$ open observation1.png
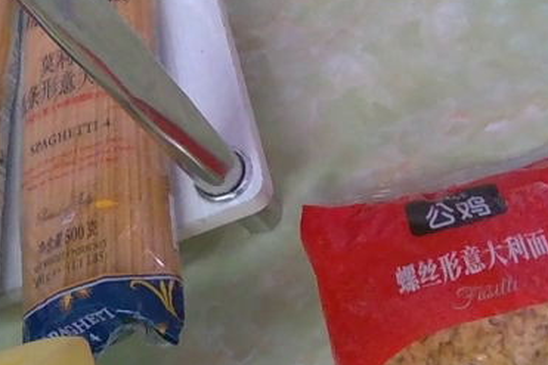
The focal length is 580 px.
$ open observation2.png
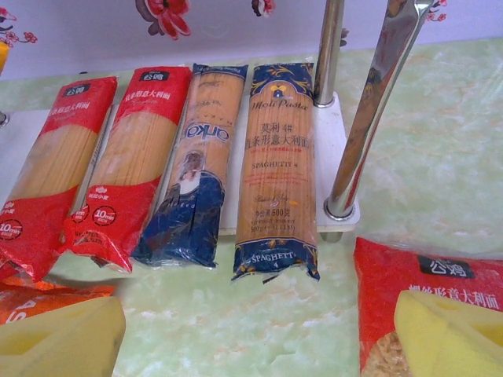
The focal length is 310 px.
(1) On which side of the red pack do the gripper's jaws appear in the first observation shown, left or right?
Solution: Left
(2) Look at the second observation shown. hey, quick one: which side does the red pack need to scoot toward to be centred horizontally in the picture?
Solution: Right
